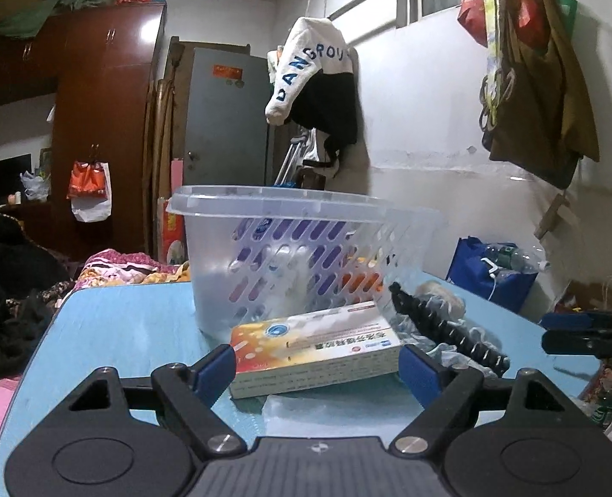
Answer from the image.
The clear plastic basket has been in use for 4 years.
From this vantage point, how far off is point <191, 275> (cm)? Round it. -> 26 cm.
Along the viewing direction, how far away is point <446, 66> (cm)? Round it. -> 96 cm.
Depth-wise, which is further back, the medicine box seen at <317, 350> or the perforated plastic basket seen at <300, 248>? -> The perforated plastic basket.
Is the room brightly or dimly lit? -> Fairly bright, with indoor light
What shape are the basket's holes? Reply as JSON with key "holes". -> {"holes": "slanted slots"}
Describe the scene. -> A gripper with dark jaws and blue pads faces a light blue tabletop holding a clear plastic basket, a printed carton and a black coiled item. Behind it is a cluttered room with a tall reddish-brown wardrobe, a grey door and clothes hanging by a pale wall.
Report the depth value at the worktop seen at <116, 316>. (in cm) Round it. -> 29 cm.
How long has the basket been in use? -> 4 years
